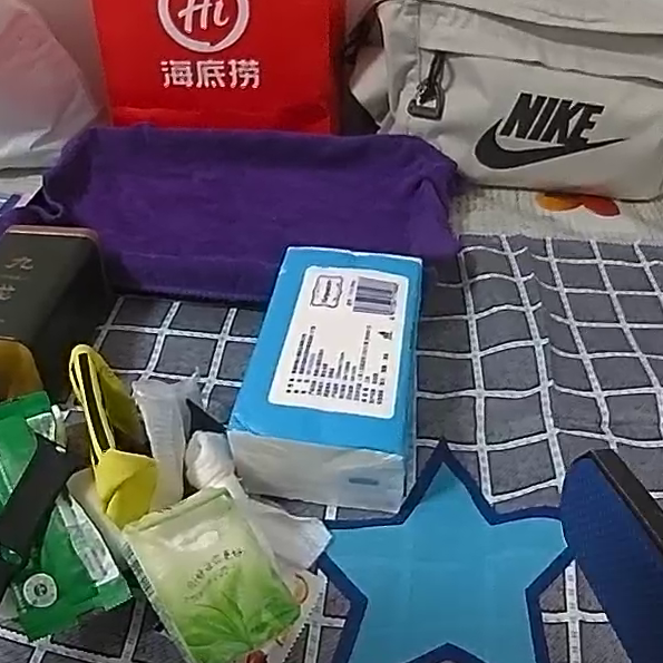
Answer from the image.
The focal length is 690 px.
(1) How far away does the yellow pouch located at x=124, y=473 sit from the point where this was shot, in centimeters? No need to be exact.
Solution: 30 cm
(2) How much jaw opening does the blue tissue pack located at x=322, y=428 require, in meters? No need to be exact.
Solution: 0.09 m
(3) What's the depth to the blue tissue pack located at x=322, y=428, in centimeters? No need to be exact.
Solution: 33 cm
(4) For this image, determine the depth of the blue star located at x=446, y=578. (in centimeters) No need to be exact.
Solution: 31 cm
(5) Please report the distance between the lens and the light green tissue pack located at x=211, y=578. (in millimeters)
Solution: 274 mm
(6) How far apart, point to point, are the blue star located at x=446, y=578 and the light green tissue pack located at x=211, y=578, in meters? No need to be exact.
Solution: 0.12 m
